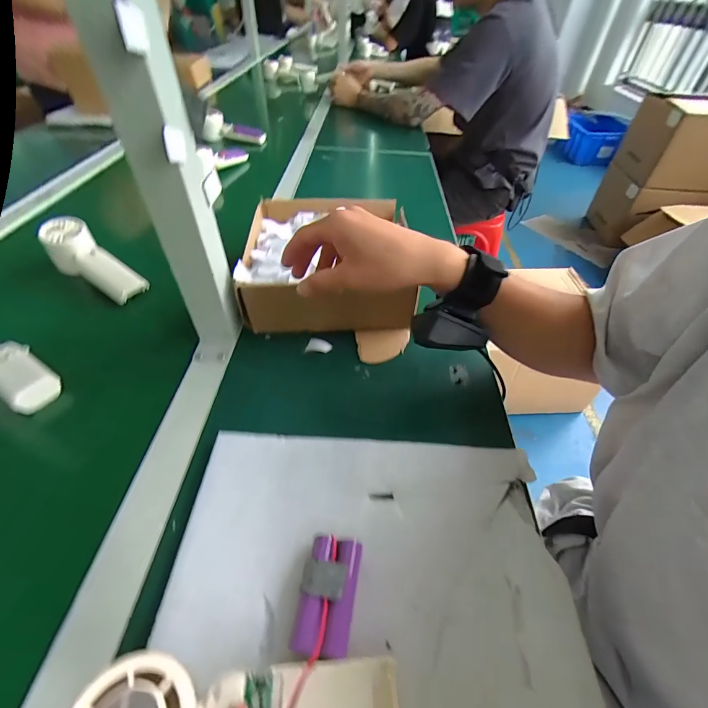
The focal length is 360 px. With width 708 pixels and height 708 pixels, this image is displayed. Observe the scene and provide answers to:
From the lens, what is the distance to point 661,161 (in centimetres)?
175.9

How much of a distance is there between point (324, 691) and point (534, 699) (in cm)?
12.5

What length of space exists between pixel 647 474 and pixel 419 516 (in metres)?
0.172

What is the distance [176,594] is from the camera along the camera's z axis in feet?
0.769

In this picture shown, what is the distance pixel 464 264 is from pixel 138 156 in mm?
270

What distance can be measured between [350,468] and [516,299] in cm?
20.8

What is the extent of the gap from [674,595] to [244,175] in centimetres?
100.7

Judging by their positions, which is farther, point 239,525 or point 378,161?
point 378,161

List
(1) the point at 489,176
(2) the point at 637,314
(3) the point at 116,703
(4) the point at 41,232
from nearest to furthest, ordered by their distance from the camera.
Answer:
(3) the point at 116,703
(2) the point at 637,314
(4) the point at 41,232
(1) the point at 489,176

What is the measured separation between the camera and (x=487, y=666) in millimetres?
220

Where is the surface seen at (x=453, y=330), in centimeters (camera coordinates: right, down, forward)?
(8.5, -2.0, 30.4)

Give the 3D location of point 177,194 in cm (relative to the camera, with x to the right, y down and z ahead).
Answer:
(-14.7, -13.4, 29.8)

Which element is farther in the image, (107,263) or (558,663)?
(107,263)

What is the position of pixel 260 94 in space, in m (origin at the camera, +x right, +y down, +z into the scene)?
(-0.423, -1.178, 1.615)

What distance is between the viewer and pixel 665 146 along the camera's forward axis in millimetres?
1728

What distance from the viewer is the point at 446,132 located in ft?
4.539

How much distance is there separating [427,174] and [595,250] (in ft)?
5.424

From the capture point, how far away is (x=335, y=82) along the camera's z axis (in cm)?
118.7

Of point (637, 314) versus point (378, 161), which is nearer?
point (637, 314)

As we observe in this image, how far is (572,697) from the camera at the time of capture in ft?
0.692

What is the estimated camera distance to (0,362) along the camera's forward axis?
37.1 cm

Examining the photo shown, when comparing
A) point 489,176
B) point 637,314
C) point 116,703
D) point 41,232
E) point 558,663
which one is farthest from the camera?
point 489,176

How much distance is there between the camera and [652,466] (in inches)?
10.23
